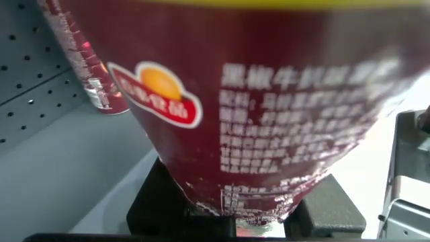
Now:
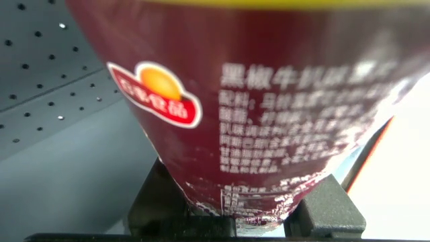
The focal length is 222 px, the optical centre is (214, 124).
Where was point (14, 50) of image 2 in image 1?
out of view
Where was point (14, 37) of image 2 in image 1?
out of view
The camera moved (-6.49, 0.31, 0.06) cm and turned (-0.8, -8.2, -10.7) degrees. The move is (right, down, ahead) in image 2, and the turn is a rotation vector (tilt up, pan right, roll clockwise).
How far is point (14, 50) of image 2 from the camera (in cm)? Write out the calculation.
Same point in image 1: out of view, so can't triangulate
Estimated depth ≈ 20.4 cm
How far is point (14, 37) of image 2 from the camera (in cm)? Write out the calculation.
Same point in image 1: out of view, so can't triangulate
Estimated depth ≈ 19.9 cm
